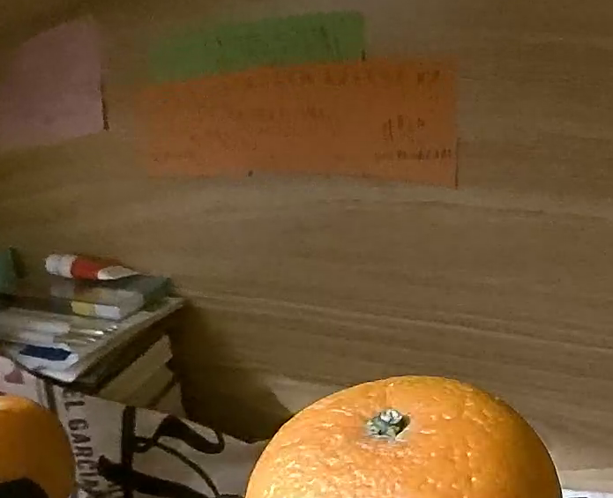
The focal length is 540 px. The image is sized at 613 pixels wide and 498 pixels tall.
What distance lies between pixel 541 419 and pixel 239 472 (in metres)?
0.189

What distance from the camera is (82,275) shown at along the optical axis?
37.7cm

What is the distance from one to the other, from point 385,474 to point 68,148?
1.208 feet

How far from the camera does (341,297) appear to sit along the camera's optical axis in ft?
1.014

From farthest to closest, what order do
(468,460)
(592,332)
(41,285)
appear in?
1. (41,285)
2. (592,332)
3. (468,460)

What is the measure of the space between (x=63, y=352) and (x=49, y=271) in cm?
13.1

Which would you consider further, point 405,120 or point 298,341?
point 298,341

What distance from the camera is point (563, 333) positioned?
25.2 centimetres

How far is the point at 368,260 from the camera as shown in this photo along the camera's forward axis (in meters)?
0.293

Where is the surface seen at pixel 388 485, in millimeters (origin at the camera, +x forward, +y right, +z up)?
(79, 12, -37)

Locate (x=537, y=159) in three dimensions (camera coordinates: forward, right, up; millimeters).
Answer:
(234, 104, 45)

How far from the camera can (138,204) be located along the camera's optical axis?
359 mm

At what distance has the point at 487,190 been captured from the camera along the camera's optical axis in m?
0.251

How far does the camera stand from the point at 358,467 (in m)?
0.084

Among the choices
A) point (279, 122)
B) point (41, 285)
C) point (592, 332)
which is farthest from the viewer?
point (41, 285)

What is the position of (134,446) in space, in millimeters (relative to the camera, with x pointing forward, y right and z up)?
(295, -105, -110)

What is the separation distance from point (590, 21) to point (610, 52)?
16 mm

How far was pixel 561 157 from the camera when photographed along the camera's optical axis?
9.00 inches

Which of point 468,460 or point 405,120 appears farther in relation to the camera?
point 405,120

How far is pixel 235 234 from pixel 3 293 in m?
0.214

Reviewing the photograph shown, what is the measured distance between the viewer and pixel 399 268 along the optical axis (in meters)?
0.286

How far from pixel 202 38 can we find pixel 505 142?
0.582 ft

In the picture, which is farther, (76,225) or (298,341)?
(76,225)
